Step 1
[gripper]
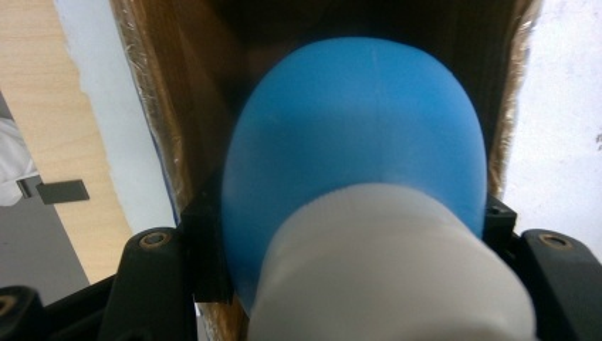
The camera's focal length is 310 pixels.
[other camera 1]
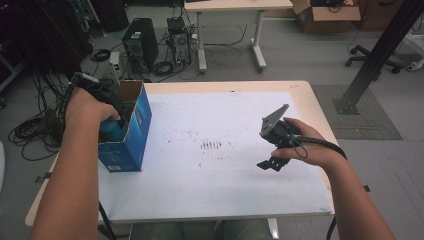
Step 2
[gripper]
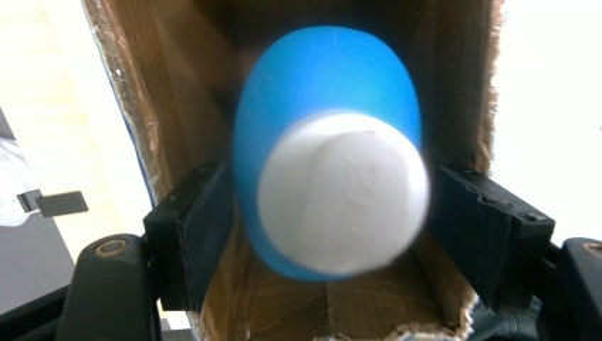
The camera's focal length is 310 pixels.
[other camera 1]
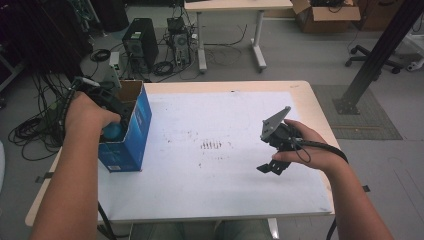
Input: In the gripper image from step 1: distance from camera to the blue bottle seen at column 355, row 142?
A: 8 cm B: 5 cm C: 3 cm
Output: A
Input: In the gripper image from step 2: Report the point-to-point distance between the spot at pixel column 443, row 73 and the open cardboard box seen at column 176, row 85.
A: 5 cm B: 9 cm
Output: B
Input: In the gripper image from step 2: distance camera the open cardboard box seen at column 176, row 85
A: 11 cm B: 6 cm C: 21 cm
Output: A
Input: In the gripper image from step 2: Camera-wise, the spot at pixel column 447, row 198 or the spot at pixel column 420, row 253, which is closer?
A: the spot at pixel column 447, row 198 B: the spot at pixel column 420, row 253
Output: A
